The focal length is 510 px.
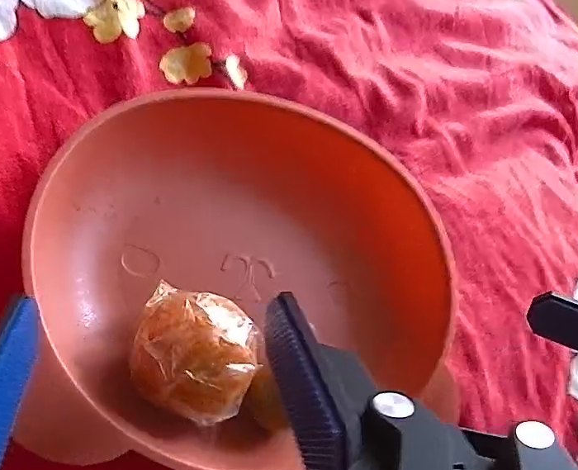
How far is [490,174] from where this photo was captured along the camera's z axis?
271 millimetres

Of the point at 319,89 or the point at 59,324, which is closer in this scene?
the point at 59,324

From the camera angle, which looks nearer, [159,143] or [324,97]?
[159,143]

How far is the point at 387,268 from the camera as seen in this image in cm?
20.7

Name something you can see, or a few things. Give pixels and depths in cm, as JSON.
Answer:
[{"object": "bowl", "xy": [381, 185], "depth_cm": 20.8}, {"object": "wrapped orange", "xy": [193, 356], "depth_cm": 13.8}]

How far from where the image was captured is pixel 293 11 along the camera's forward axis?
10.09 inches

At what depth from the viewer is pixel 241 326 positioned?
0.149 m

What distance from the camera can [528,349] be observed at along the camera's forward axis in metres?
0.227

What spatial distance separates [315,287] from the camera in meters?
0.197

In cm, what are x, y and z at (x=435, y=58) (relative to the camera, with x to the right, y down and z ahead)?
(9.9, -10.8, 30.5)

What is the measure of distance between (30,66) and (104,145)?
0.188 feet

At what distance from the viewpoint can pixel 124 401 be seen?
0.456 ft

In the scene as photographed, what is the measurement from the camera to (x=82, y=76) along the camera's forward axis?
0.604 feet

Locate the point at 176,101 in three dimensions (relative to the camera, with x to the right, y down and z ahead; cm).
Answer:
(-3.9, -4.8, 17.4)

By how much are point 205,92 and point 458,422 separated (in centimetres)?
16.7

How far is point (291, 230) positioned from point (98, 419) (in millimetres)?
104

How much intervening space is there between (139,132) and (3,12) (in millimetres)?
89

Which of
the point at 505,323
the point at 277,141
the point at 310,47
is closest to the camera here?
the point at 277,141
